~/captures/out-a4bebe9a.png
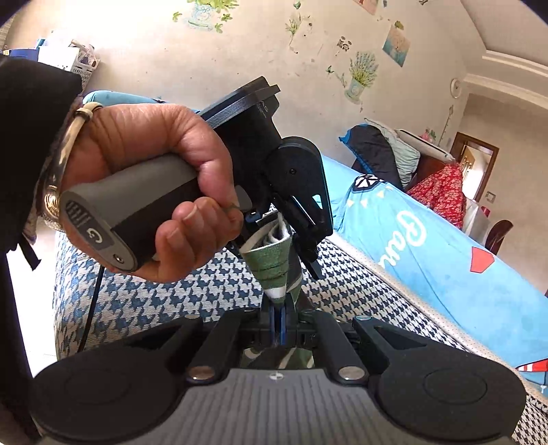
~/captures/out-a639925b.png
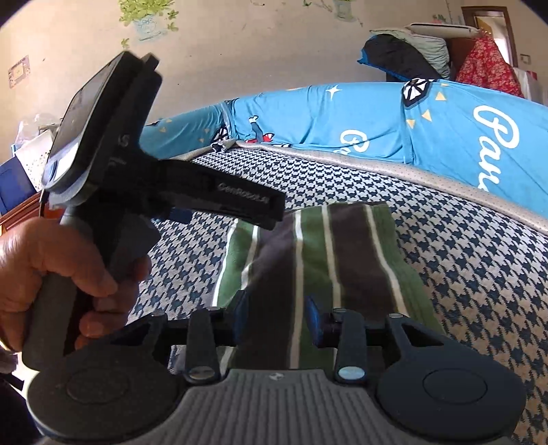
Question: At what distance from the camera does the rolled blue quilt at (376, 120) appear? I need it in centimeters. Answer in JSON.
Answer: {"value_cm": 43.8}

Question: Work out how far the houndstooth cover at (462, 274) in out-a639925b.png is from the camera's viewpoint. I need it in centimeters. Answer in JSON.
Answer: {"value_cm": 20.4}

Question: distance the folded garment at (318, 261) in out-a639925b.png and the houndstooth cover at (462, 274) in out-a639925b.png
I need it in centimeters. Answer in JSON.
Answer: {"value_cm": 15.1}

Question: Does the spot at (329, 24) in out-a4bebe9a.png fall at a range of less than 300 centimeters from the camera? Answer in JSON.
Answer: {"value": true}

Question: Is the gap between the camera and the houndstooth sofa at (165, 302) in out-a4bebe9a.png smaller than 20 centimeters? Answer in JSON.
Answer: {"value": false}

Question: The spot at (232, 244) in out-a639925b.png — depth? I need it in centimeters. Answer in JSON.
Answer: {"value_cm": 25.7}

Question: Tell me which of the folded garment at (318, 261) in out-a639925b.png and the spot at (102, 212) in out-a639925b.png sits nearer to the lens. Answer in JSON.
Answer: {"value": "spot at (102, 212) in out-a639925b.png"}

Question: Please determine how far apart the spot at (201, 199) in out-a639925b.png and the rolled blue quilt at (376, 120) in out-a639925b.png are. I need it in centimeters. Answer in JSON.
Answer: {"value_cm": 44.0}

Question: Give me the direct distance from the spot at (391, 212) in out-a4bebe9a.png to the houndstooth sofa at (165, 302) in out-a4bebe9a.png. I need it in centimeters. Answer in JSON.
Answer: {"value_cm": 49.8}

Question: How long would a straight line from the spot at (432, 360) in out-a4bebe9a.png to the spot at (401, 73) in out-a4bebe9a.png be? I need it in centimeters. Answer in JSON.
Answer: {"value_cm": 255.0}

